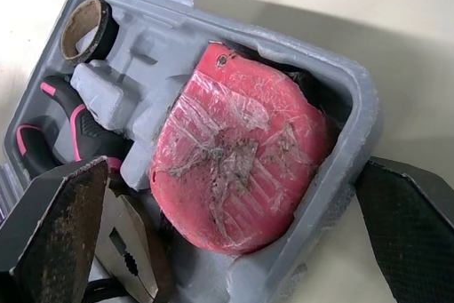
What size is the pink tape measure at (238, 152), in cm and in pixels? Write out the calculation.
True size ≈ 5.6 cm
Opposite edges: (190, 241), (282, 72)
Apparent size = √((282 − 190)² + (241 − 72)²) = 192 px
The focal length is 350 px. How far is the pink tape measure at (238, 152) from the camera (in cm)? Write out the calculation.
Distance = focal length × true size ÷ apparent size = 350 × 5.6 ÷ 192 = 10.2 cm
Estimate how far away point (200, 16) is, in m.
0.124
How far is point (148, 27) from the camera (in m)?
0.158
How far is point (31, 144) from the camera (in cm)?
19.7
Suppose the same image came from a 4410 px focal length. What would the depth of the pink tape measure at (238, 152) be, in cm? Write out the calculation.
Distance = focal length × true size ÷ apparent size = 4410 × 5.6 ÷ 192 = 128.6 cm
